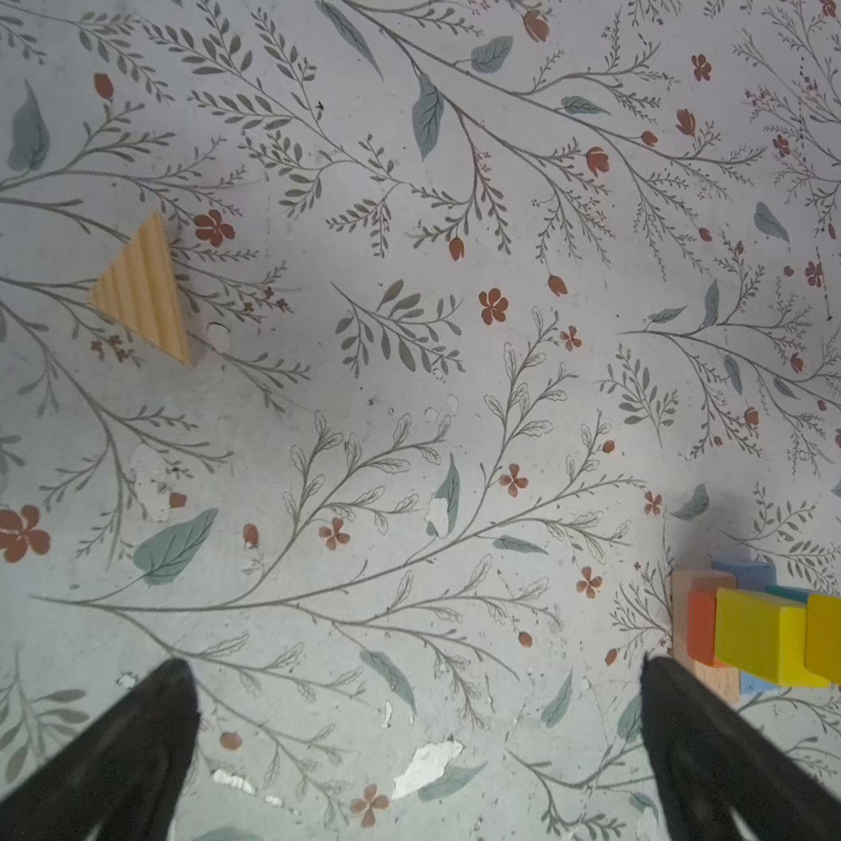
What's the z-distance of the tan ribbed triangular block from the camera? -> 17.1 cm
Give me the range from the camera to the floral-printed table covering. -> 26.1 cm
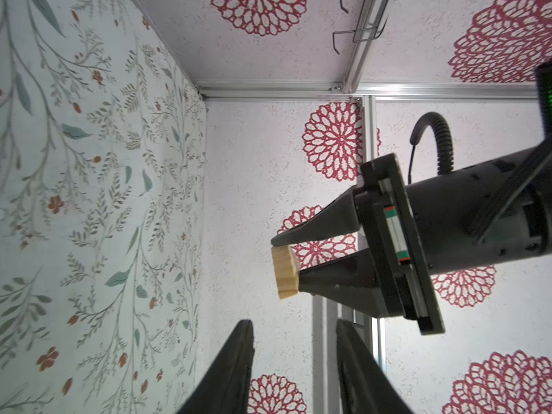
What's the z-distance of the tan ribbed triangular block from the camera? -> 17.1 cm
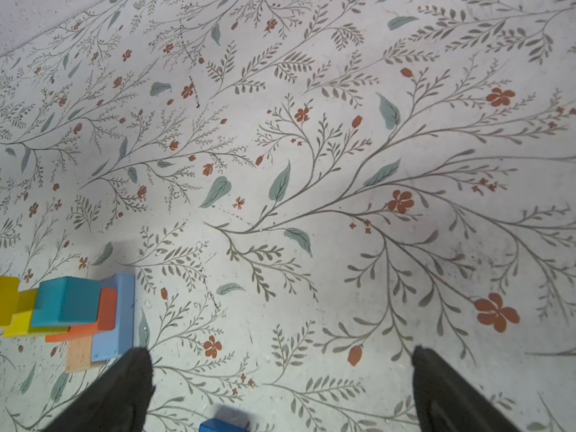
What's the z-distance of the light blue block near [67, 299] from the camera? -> 21.4 cm
